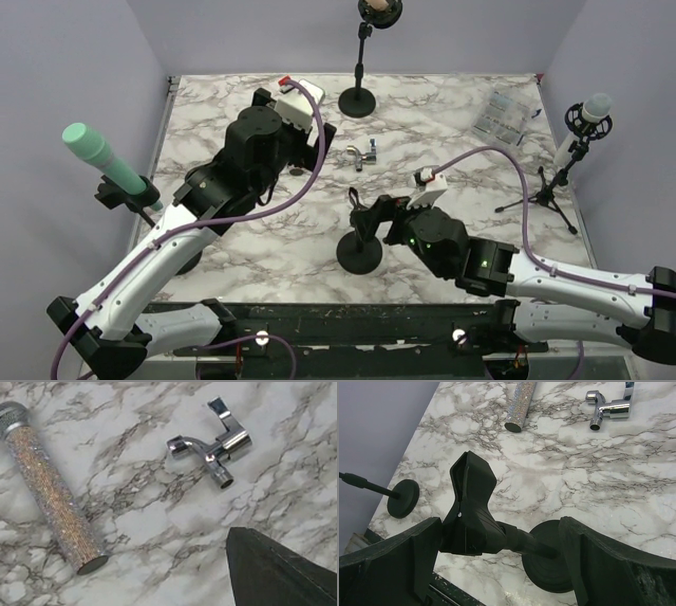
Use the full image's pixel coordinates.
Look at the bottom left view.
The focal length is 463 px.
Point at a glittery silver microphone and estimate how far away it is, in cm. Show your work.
Position in the image: (48, 489)
Endpoints: (33, 495), (63, 478)
Apparent size = sqrt((63 - 33)^2 + (495 - 478)^2) = 34 px
True size ≈ 3.8 cm
Distance from the camera = focal length * true size / apparent size = 463 * 3.8 / 34 = 51.7 cm
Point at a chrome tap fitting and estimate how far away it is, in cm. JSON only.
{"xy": [210, 443], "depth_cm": 52.6}
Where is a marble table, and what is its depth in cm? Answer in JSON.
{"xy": [302, 406], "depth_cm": 52.2}
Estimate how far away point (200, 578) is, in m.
0.47
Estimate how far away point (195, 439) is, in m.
0.52
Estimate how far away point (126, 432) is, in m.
0.56
